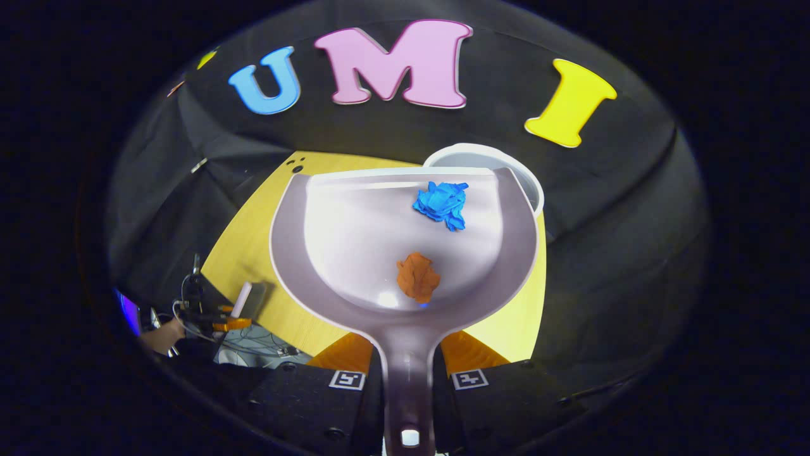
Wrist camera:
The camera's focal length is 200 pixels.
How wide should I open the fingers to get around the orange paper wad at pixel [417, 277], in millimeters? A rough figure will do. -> 36
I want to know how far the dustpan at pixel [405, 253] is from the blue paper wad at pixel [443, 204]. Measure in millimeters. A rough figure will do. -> 54
